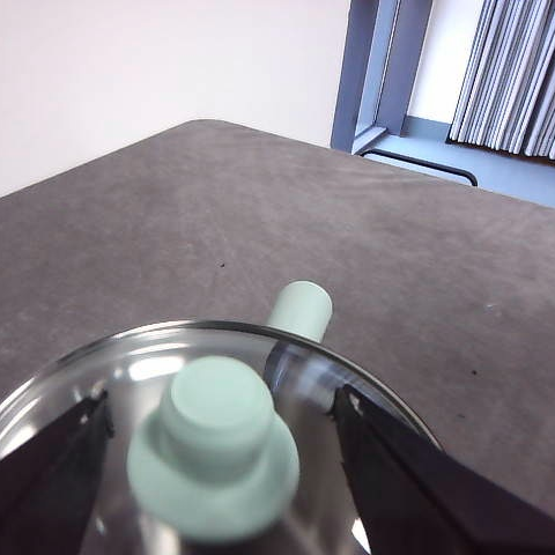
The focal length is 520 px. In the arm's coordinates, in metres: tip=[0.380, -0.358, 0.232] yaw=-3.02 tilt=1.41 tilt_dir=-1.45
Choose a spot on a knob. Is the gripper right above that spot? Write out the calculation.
Knob: pixel (215, 444)
Spot straight below the gripper: (229, 516)
Gap right in the image: about -0.003 m
Gap up in the image: about 0.006 m
Image right, in the arm's axes = (cos(yaw), sin(yaw)) = (cos(-3.02), sin(-3.02)) = (-0.993, -0.121)
Image up, in the arm's axes = (-sin(yaw), cos(yaw)) = (0.121, -0.993)
Move = gap right * image right + gap up * image up = -0.003 * (-0.993, -0.121) + 0.006 * (0.121, -0.993) = (0.004, -0.006) m
Target = tip + move = (0.380, -0.358) + (0.004, -0.006) = (0.384, -0.364) m
Distance to move = sqrt(0.004^2 + (-0.006)^2) = 0.007 m
Lined up (within 0.02 m)? 0.007 < 0.02, so yes
